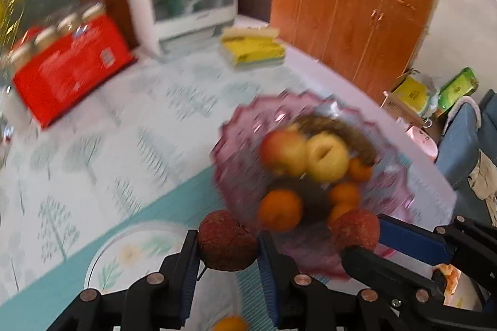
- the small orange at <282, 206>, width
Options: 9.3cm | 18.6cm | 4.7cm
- 4.7cm
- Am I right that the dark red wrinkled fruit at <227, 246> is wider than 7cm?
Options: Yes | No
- No
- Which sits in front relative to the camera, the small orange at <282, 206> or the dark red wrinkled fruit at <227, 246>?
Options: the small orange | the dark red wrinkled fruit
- the dark red wrinkled fruit
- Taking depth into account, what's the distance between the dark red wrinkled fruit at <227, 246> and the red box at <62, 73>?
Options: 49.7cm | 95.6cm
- 49.7cm
